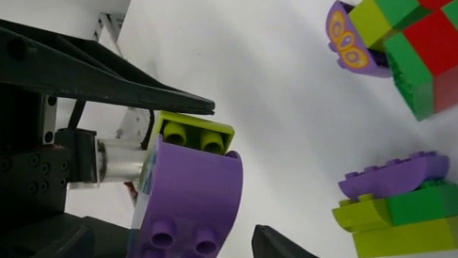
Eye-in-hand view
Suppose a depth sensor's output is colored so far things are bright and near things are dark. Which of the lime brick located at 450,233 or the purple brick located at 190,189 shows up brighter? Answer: The lime brick
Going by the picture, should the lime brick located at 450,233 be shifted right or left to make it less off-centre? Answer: Left
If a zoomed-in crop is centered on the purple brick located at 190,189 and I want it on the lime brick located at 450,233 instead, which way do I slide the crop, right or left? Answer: Right
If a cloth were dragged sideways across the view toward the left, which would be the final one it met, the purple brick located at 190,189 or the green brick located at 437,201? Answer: The purple brick
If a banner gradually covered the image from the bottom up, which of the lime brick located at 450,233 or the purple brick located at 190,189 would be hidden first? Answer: The lime brick
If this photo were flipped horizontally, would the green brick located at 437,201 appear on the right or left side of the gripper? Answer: Left
